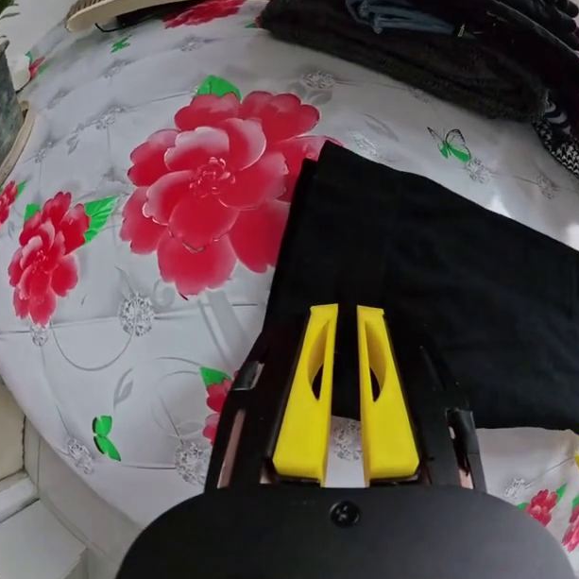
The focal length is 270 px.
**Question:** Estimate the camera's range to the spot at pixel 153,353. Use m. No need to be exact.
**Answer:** Roughly 0.21 metres

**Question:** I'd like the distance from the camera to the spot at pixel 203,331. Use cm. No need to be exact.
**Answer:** Roughly 21 centimetres

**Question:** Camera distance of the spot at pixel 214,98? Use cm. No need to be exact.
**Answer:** Roughly 26 centimetres

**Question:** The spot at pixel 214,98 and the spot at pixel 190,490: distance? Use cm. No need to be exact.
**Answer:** Roughly 38 centimetres

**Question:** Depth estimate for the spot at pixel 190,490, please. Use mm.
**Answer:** Roughly 181 millimetres

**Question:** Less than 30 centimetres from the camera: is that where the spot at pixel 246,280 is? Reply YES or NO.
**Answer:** YES

